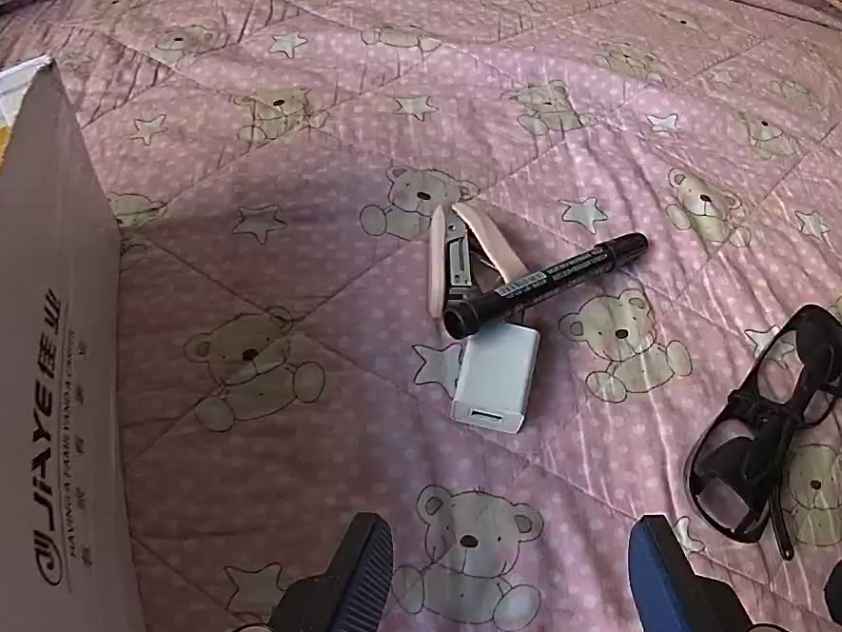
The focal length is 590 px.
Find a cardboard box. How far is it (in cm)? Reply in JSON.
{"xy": [25, 540], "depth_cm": 11.8}
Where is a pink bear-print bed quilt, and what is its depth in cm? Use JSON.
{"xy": [283, 80], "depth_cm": 34.4}
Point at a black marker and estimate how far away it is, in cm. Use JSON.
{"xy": [463, 317], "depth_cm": 23.5}
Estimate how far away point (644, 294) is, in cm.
30.5
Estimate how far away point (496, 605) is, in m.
0.220
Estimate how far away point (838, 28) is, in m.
0.597
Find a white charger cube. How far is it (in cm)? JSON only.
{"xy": [500, 351], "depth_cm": 25.2}
